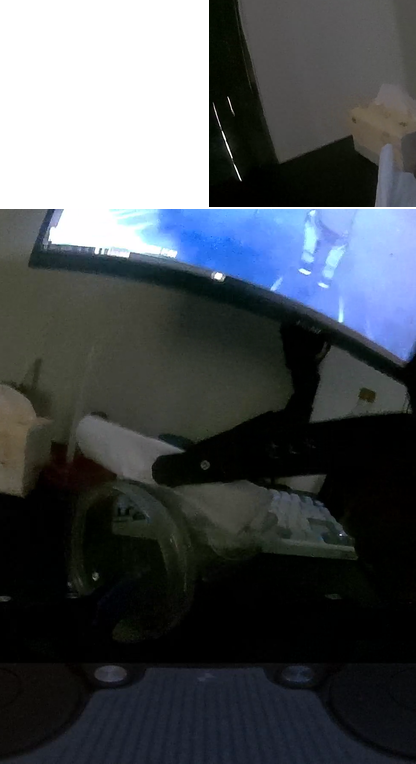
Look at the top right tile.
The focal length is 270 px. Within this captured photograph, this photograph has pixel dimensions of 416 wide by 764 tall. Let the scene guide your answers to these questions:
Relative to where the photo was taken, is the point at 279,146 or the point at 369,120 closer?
the point at 369,120

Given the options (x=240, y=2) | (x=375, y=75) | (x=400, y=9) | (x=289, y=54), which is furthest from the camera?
(x=240, y=2)

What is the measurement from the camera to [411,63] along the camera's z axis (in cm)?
61.6

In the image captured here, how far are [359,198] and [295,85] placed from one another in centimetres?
70.3

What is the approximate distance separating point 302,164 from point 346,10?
0.465m

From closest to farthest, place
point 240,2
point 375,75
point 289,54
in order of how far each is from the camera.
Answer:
point 375,75 → point 289,54 → point 240,2

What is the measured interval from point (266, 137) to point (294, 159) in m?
0.784

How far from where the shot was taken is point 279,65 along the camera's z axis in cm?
103.0

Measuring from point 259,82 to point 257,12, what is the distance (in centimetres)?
29.8

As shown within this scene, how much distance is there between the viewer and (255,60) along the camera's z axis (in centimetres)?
114.3

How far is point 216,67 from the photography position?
113.4 cm

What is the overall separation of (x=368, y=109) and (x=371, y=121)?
1.75 inches

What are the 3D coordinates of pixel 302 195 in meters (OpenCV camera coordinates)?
(-0.017, 0.127, 0.372)

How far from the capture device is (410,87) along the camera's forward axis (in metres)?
0.632

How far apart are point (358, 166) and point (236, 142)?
0.903 meters

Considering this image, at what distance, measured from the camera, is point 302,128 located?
1.045m

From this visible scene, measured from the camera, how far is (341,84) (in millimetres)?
822

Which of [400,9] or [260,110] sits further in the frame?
[260,110]

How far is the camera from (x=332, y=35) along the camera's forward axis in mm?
800

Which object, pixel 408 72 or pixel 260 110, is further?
pixel 260 110

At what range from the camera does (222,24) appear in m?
1.112

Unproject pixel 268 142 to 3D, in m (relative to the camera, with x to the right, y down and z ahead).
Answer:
(-0.210, 0.176, 1.277)

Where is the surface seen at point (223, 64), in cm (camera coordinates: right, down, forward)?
(-38.9, -17.7, 114.1)
